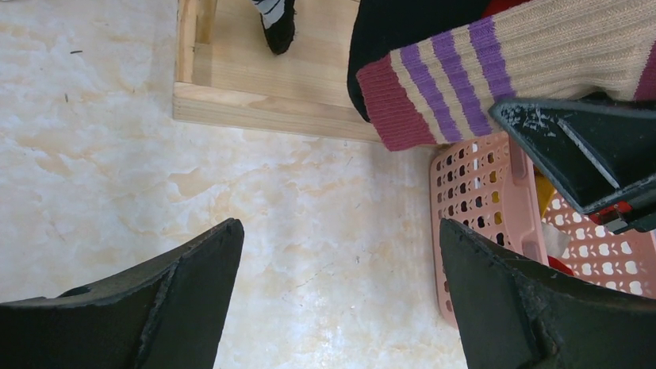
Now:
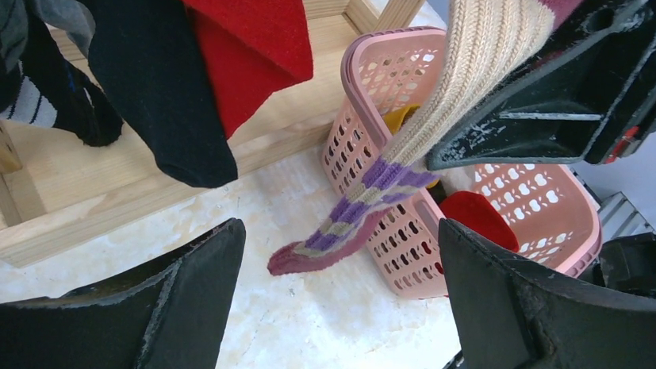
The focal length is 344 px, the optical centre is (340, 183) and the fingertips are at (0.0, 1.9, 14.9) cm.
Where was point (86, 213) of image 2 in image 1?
[247, 104]
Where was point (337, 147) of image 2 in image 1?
[459, 159]
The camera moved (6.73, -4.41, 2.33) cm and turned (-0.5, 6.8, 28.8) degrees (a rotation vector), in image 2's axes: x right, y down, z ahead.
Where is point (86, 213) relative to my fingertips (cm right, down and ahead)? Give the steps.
Match in image 1: (247, 104)
Lens distortion: small
Corrected for the turn = (247, 104) rotated by (0.5, -6.8, -28.8) degrees = (174, 165)
Shift in x = 174 - 86 = 88 px
Pixels from centre = 174 - 340 = -166 px
Depth = (focal length * move right - pixels from centre * move ahead) / shift = (344 * 6.73 - (-166) * 2.33) / 88 = (2315.12 - (-386.78)) / 88 = 2701.9 / 88 = 30.7 cm
Right of the camera ~ -22.9 cm
Down from the camera ~ 2.8 cm
Offset = (right, down, depth) - fingertips = (-22.9, 2.8, 30.7) - (0.0, 1.9, 14.9) = (-22.9, 0.9, 15.8) cm
Would closing now pinch that exact spot? no
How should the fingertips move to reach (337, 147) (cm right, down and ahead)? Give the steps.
Match in image 1: (459, 159)
Lens distortion: small
Corrected for the turn = (459, 159) rotated by (0.5, -6.8, -28.8) degrees = (391, 114)
Shift in x = 391 - 337 = 54 px
Pixels from centre = 391 - 340 = 51 px
Depth = (focal length * move right - pixels from centre * move ahead) / shift = (344 * 6.73 - 51 * 2.33) / 54 = (2315.12 - 118.83) / 54 = 2196.29 / 54 = 40.7 cm
Right of the camera = (x - centre x) * depth / focal length = (337 - 340) * 40.7 / 344 = -0.4 cm
Down from the camera = (y - centre y) * depth / focal length = (147 - 183) * 40.7 / 344 = -4.3 cm
Offset = (right, down, depth) - fingertips = (-0.4, -4.3, 40.7) - (0.0, 1.9, 14.9) = (-0.4, -6.2, 25.8) cm
Would closing now pinch that exact spot? no
